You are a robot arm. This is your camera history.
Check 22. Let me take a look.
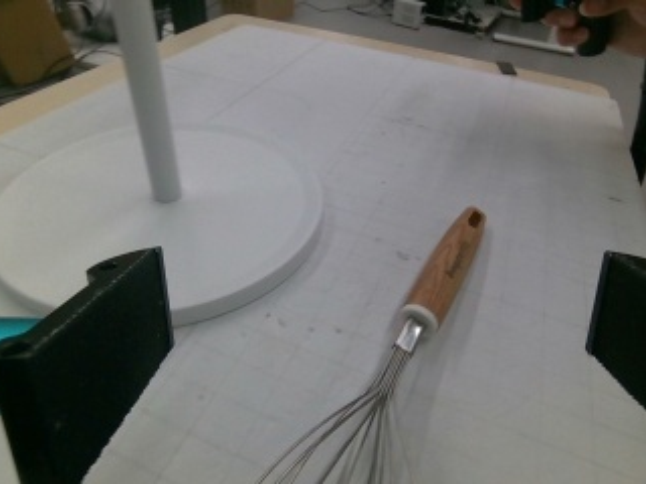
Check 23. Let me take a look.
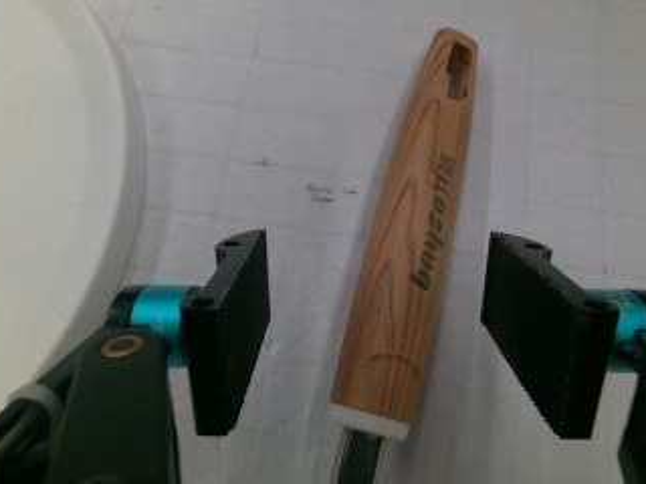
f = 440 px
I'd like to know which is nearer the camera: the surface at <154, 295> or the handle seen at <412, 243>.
It's the surface at <154, 295>.
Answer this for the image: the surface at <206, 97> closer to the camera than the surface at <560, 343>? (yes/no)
No.
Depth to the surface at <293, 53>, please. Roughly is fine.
It's roughly 15 cm from the lens.
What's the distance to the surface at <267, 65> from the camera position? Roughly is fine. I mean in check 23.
About 15 cm.
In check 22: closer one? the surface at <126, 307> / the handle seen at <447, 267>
That would be the surface at <126, 307>.
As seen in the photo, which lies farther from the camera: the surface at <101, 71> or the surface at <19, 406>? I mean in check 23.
It would be the surface at <101, 71>.
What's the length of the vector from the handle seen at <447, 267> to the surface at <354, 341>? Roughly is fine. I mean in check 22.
My estimate is 7 cm.
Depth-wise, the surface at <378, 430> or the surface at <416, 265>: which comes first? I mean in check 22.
I'd say the surface at <378, 430>.
